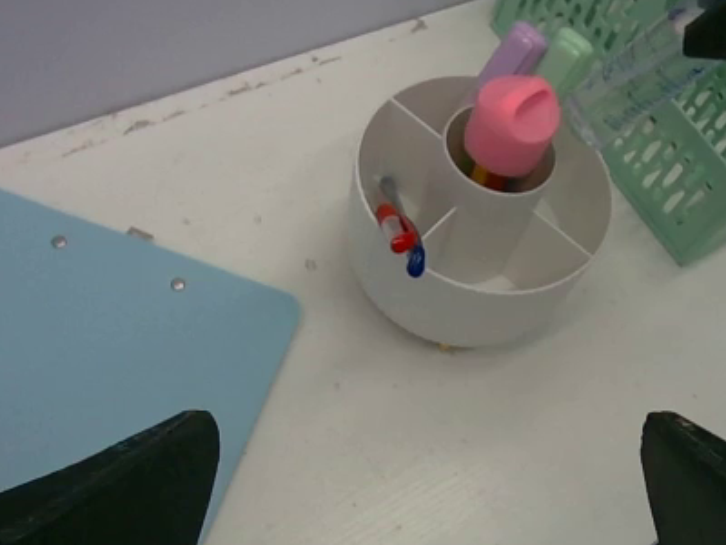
0.02 m of clearance, enough for the pink cap @ x=512, y=126? Yes or no?
=> No.
How far off is the pink cap @ x=512, y=126 from the green highlighter @ x=569, y=57? [m] A rough figure will do. Number only.
=> 0.09
Give the depth of the pink cap @ x=512, y=126 relative to the camera. [m] A rough figure will do. Number only.
=> 0.33
